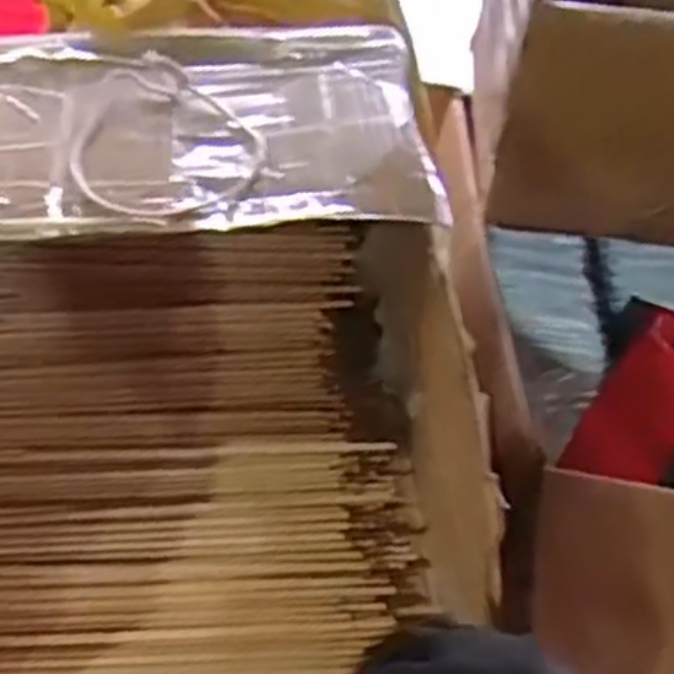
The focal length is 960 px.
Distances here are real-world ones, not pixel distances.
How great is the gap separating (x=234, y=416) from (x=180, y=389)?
41mm

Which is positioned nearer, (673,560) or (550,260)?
(673,560)

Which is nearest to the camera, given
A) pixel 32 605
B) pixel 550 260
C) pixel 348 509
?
pixel 32 605

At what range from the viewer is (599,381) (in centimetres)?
83.0

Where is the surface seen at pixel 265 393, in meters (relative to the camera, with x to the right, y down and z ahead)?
(-0.049, 0.039, 0.651)

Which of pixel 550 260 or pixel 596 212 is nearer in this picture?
pixel 596 212

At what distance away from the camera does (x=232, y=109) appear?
0.593 metres

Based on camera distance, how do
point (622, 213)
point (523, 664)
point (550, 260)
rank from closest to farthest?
1. point (523, 664)
2. point (622, 213)
3. point (550, 260)

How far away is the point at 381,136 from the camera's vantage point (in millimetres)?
558

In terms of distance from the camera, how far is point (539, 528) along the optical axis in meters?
0.632

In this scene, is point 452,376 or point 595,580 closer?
point 452,376

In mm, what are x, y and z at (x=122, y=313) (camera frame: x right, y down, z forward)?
(-146, -14, 652)

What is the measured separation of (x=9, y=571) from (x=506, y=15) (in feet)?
1.940

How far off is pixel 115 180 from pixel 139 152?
1.03 inches

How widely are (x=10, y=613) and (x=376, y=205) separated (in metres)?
0.299

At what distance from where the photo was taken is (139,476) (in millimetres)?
585

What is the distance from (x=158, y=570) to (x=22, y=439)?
144 mm

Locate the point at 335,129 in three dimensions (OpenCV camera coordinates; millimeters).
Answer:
(-2, -115, 568)

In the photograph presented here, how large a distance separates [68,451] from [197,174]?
0.208m

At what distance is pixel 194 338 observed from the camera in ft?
2.161

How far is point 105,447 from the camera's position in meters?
0.626

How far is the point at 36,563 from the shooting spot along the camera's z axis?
0.533 metres

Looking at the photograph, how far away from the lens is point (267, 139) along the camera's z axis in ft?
1.842
